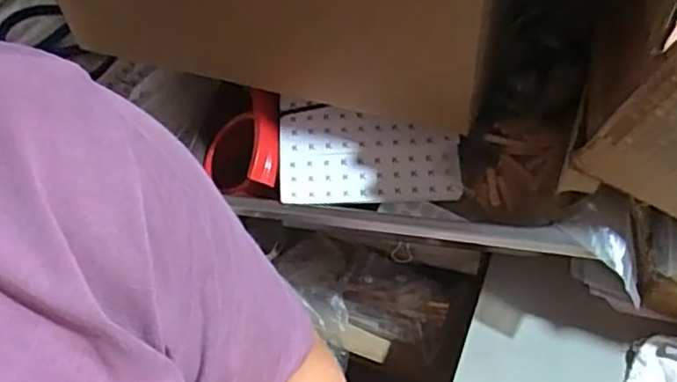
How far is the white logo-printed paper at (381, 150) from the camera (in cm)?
45.9
